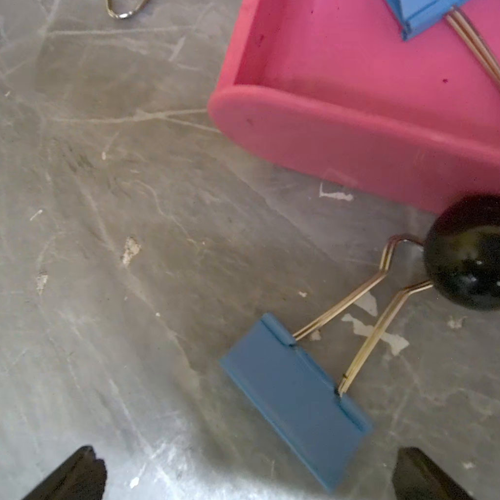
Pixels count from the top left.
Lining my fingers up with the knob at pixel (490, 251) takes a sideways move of 6.4cm to the right.
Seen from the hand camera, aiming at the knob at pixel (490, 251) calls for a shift up.
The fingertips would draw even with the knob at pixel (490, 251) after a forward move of 1.8cm.
